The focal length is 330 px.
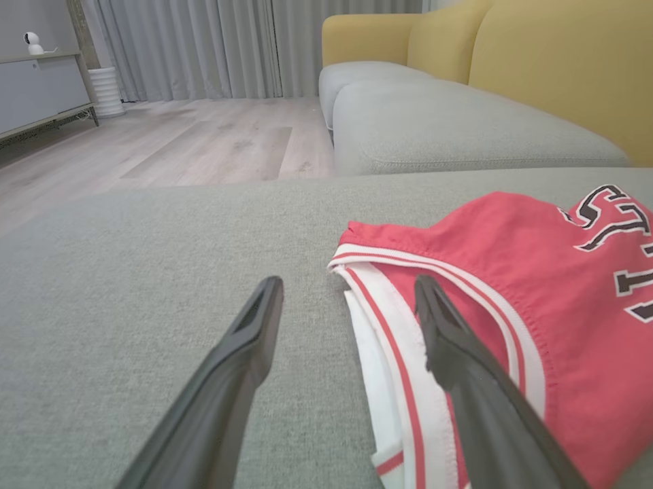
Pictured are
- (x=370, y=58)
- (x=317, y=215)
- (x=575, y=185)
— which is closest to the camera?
(x=317, y=215)

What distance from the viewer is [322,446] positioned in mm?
140

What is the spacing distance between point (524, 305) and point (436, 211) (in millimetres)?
154

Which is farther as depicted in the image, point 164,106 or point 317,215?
point 164,106

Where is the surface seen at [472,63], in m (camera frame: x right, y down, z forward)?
(0.645, -0.803, 1.452)

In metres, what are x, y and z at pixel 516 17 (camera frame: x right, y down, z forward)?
(0.642, -0.771, 1.092)

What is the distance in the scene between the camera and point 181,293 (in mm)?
227

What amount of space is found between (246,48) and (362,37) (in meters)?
1.282

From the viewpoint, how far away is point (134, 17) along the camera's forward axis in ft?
10.102

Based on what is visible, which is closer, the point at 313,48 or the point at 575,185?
the point at 575,185

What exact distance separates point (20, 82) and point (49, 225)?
7.276 feet

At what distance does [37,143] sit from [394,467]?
282.5 cm

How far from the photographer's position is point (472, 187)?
352mm

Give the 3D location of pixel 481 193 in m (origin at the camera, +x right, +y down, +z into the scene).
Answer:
(0.158, -0.053, 0.334)

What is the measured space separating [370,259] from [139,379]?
14.1 cm

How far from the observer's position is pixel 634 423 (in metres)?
0.117

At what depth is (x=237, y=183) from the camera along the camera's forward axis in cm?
43.0

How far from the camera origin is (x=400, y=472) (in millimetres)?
124

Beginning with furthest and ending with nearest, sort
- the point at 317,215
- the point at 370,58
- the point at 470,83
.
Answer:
the point at 370,58 → the point at 470,83 → the point at 317,215

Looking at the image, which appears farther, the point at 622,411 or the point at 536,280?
the point at 536,280

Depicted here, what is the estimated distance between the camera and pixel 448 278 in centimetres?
17.8

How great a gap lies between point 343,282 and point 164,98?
387.9 cm

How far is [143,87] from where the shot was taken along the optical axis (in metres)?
3.375
